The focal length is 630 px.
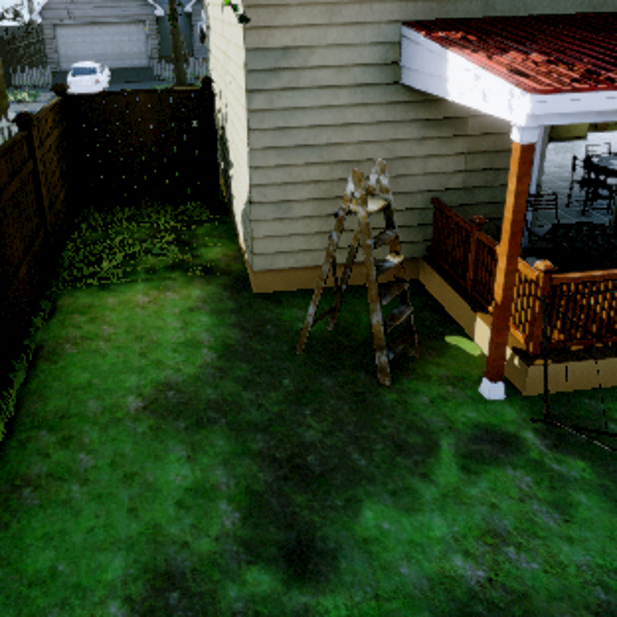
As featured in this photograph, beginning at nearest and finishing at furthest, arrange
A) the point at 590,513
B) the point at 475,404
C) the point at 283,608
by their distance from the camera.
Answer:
the point at 283,608
the point at 590,513
the point at 475,404

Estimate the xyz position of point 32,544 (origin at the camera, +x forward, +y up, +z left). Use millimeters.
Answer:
(5035, -1856, 2209)

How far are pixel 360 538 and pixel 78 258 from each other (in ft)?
23.0

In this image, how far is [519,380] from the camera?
704cm

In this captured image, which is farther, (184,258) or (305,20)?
(184,258)

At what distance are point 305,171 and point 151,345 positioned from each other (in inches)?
121

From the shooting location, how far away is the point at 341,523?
17.6ft

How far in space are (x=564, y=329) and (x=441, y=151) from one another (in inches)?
121

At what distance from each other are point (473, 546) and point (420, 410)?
173 cm

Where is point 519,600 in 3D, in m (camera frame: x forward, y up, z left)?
(4.79, -2.00, -1.44)

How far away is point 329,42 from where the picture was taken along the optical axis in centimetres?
772

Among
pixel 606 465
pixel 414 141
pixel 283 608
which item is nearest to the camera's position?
pixel 283 608

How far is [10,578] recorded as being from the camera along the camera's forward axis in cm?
475

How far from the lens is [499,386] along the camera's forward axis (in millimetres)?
6870

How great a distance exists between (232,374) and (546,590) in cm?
369

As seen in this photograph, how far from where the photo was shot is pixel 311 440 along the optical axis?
6.26 m

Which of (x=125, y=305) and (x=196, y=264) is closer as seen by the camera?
(x=125, y=305)

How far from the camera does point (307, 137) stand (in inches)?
324

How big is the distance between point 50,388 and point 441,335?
4.70 meters

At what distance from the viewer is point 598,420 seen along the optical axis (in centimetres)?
663

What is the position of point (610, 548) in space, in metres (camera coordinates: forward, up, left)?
(5.22, -1.78, -2.25)

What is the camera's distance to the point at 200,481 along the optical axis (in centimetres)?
571
